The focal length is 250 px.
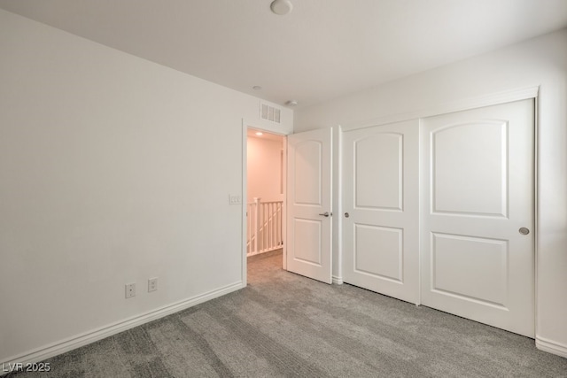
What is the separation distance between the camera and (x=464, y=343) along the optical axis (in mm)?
1935

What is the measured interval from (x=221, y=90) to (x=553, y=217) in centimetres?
313

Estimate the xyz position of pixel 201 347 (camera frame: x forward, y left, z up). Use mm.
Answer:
(1888, 619, -1198)

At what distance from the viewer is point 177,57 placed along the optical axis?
2.21 m

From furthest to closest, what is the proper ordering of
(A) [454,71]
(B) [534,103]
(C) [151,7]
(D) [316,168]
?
(D) [316,168] > (A) [454,71] > (B) [534,103] > (C) [151,7]

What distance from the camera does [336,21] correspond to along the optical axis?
175 cm

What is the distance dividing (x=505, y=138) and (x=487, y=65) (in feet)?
2.12

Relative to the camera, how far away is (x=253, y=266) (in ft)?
12.7

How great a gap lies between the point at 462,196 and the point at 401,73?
1.32 m

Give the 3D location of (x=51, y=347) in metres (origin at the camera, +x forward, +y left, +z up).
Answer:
(1.78, 1.65, -1.13)

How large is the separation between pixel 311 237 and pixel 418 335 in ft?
5.20

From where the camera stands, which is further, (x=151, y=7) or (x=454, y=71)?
(x=454, y=71)

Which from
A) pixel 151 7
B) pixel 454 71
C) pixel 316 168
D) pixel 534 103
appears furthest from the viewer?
pixel 316 168

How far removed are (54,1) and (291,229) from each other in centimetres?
307

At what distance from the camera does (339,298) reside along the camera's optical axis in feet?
8.92

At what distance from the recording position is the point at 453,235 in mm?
2352

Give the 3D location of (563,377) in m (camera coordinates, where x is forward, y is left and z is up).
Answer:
(1.59, -1.78, -1.20)

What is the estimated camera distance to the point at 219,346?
190cm

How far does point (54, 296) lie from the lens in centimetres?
180

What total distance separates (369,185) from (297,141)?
3.82 feet

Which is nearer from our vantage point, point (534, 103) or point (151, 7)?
point (151, 7)

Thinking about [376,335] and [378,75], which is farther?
[378,75]

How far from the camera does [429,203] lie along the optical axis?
98.1 inches
